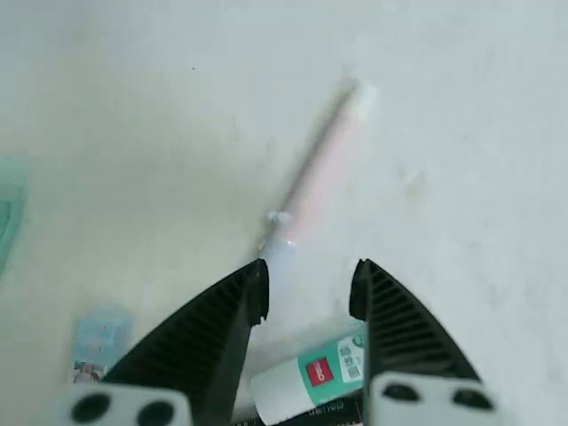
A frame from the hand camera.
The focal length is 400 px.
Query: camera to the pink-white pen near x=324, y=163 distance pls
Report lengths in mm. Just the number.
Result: 228
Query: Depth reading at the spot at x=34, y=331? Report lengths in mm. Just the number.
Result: 223
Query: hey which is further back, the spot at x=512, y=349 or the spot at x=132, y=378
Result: spot at x=512, y=349
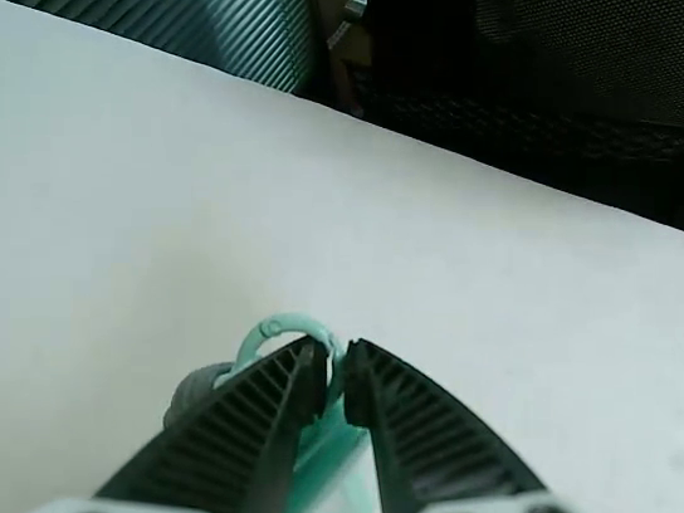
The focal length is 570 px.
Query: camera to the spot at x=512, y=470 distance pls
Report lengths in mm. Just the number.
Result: 91
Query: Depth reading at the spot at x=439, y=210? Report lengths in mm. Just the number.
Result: 391
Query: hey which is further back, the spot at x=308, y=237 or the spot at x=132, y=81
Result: spot at x=132, y=81
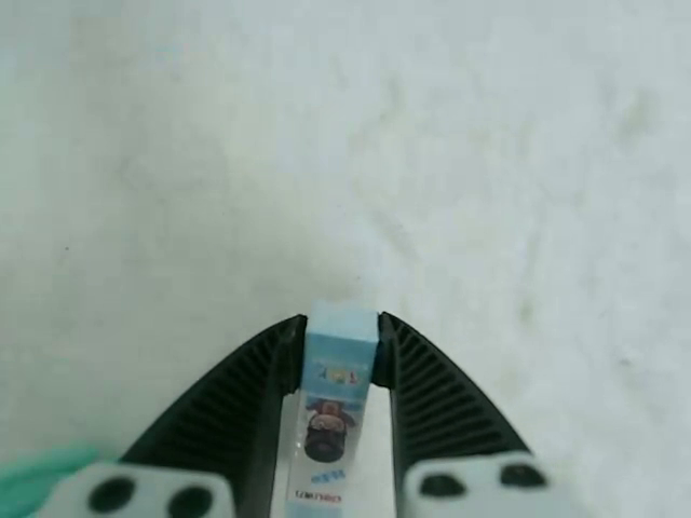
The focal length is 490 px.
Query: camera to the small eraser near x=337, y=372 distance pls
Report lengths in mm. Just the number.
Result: 125
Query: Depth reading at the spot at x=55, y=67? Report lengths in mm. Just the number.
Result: 163
